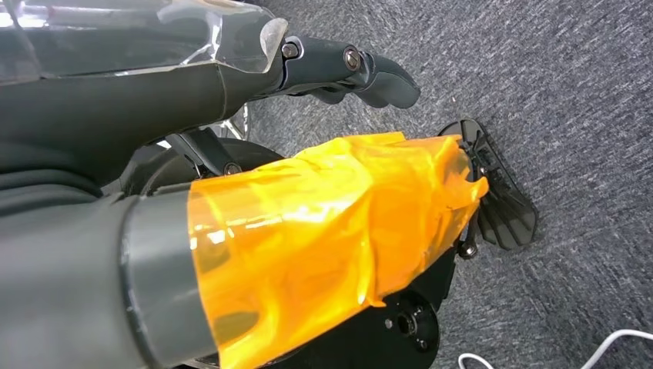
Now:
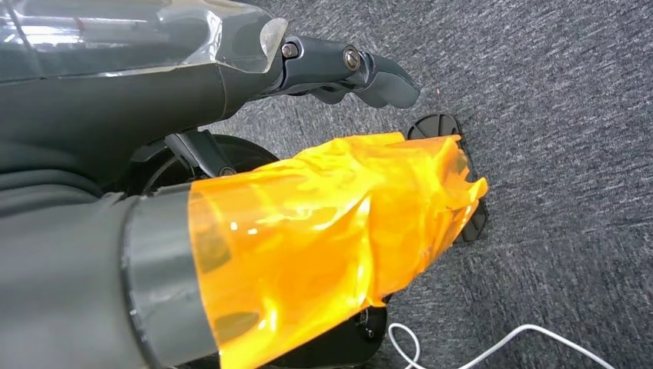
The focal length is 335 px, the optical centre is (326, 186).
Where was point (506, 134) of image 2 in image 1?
[535, 124]
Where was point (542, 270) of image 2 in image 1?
[619, 262]
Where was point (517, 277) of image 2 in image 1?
[591, 275]
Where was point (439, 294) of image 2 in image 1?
[506, 312]
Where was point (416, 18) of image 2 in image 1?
[417, 38]
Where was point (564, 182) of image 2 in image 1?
[614, 159]
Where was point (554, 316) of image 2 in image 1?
[651, 315]
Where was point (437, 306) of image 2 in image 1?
[507, 325]
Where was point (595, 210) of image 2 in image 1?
out of view
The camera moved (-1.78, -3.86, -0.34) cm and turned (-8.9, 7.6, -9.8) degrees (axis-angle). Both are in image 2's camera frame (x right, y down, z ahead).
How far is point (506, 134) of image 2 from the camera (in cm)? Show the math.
Same point in image 1: (535, 124)
Lens distortion: small
Without the rotation = (535, 124) rotated by (8.9, -7.6, 9.8) degrees = (495, 107)
Disparity in y = 107 - 134 = -27 px
Pixels from centre = 107 - 186 = -79 px
Depth = (focal length * move down - pixels from centre * move ahead) / disparity = (335 * (-3.86) - (-79) * (-0.34)) / (-27) = (-1293.1 - 26.86) / (-27) = -1319.96 / (-27) = 48.9 cm
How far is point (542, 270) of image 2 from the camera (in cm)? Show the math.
Same point in image 1: (619, 262)
Lens distortion: small
Without the rotation = (619, 262) rotated by (8.9, -7.6, 9.8) degrees = (531, 243)
Disparity in y = 243 - 270 = -27 px
Pixels from centre = 243 - 186 = 57 px
Depth = (focal length * move down - pixels from centre * move ahead) / disparity = (335 * (-3.86) - 57 * (-0.34)) / (-27) = (-1293.1 - (-19.38)) / (-27) = -1273.72 / (-27) = 47.2 cm
